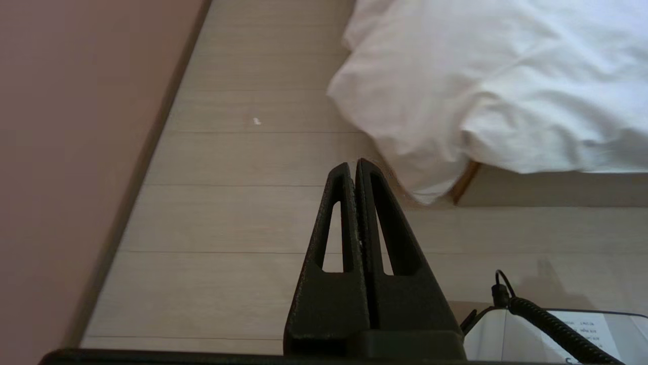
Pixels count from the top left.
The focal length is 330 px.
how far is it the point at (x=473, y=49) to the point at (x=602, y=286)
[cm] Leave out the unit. 70.5
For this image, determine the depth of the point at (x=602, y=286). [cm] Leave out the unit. 76.0
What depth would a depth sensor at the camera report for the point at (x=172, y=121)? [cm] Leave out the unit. 106.6
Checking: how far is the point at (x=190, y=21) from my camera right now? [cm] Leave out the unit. 123.4
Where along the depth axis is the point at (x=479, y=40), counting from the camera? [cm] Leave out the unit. 39.7
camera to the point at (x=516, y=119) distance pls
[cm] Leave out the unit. 37.7
